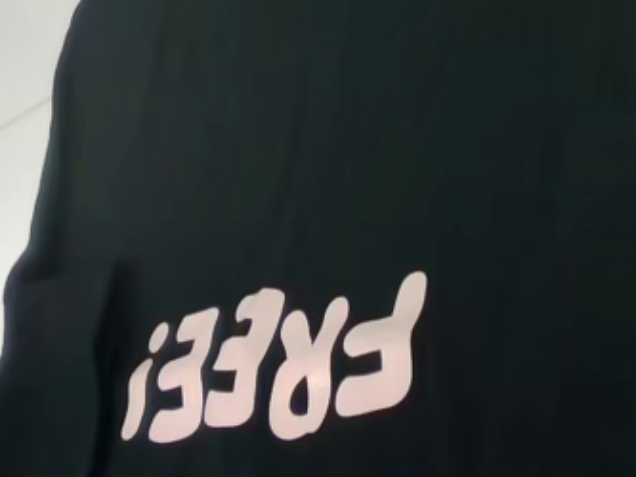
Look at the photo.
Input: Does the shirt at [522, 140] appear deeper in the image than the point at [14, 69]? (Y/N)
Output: N.
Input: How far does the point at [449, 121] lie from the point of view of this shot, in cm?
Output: 38.3 cm.
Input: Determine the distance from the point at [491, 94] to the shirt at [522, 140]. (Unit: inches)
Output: 1.0 in.
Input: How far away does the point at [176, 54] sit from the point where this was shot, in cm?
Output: 56.8 cm.
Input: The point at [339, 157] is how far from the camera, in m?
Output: 0.426 m.
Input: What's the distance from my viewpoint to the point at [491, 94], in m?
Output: 0.372 m.
